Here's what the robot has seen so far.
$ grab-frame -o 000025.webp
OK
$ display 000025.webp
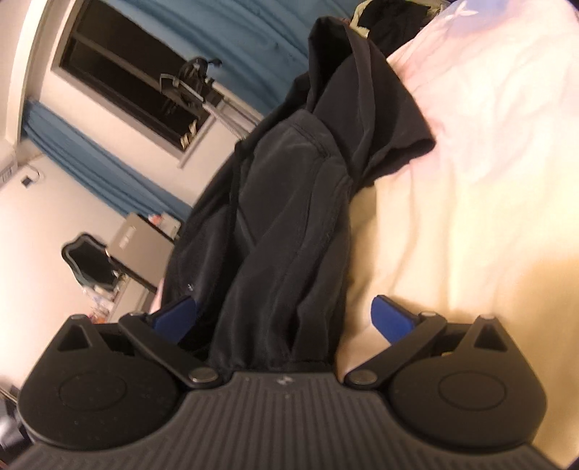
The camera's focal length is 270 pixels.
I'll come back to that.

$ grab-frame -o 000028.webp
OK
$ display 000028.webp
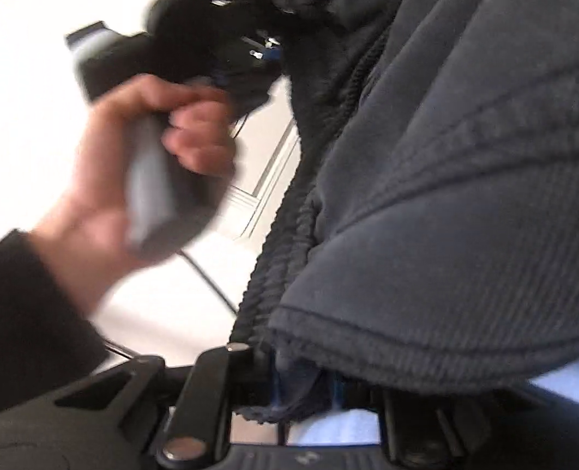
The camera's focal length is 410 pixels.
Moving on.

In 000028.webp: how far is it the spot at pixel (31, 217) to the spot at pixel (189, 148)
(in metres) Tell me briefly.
approx 1.4 metres
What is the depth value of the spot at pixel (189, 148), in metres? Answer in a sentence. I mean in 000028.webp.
The camera is 0.2 metres from the spot at pixel (189, 148).
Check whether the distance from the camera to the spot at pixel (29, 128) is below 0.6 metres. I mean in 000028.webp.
No.
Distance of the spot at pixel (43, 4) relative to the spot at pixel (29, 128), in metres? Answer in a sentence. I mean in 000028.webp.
It's about 0.6 metres.
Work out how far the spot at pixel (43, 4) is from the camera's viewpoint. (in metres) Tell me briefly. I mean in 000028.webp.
1.3 metres from the camera.
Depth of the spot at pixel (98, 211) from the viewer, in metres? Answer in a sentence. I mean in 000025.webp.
I'd say 1.8 metres.
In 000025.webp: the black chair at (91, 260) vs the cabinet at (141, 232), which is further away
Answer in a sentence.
It's the black chair.
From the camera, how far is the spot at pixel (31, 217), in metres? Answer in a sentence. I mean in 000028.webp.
It's about 1.3 metres away.
